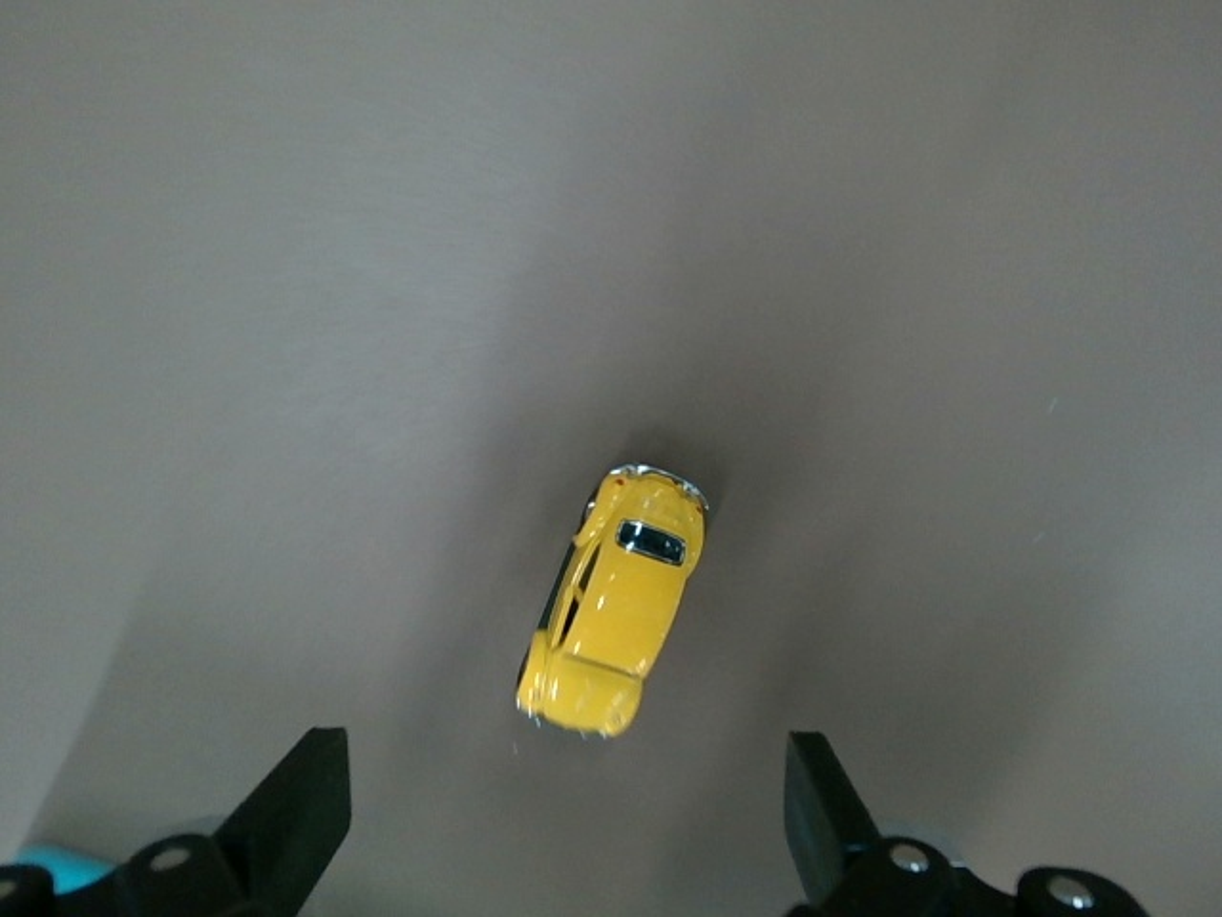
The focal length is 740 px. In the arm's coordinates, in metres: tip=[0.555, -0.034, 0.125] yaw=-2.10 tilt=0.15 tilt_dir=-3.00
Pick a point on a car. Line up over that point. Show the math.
Car: at (615, 602)
Where the gripper would land: (559, 576)
Gap right in the picture ≈ 0.019 m
Gap up in the picture ≈ -0.005 m
Picture right, in the arm's axes = (cos(yaw), sin(yaw)) = (cos(-2.10), sin(-2.10)) = (-0.505, -0.863)
Picture up, in the arm's axes = (-sin(yaw), cos(yaw)) = (0.863, -0.505)
Move = gap right × picture right + gap up × picture up = 0.019 × (-0.505, -0.863) + (-0.005) × (0.863, -0.505) = (-0.014, -0.014) m
Goal = tip + move = (0.555, -0.034) + (-0.014, -0.014) = (0.541, -0.048) m
Length of the move = √((-0.014)² + (-0.014)²) = 0.01980 m
Lined up to begin with (within 0.02 m)? 0.01980 < 0.02, so yes
